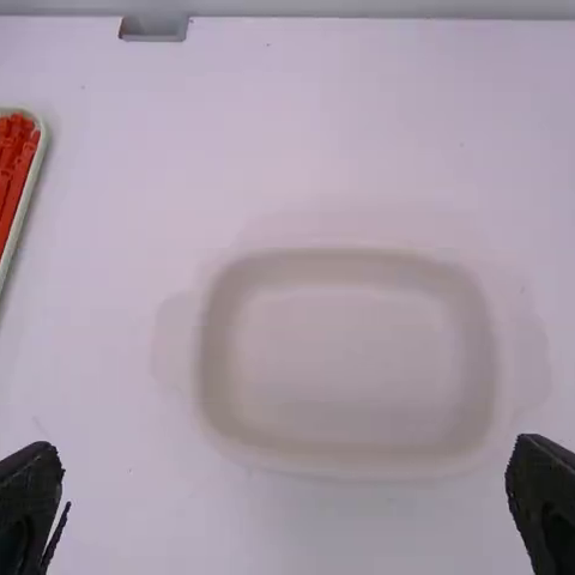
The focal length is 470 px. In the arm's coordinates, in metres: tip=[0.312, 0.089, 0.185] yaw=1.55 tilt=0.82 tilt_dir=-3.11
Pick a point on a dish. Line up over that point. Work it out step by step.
Dish: at (355, 361)
Going straight down, the gripper lands at: (304, 469)
Error right in the image ~ 0.036 m
Error up in the image ~ 0.070 m
Image right, in the arm's axes = (cos(yaw), sin(yaw)) = (cos(1.55), sin(1.55)) = (0.021, 1.000)
Image up, in the arm's axes = (-sin(yaw), cos(yaw)) = (-1.000, 0.021)
Move = error right * image right + error up * image up = 0.036 * (0.021, 1.000) + 0.070 * (-1.000, 0.021) = (-0.069, 0.037) m
Target = tip + move = (0.312, 0.089) + (-0.069, 0.037) = (0.243, 0.126) m
Distance to move = sqrt((-0.069)**2 + 0.037**2) = 0.078 m
Lined up before moving (within 0.02 m)? 0.078 >= 0.02, so no
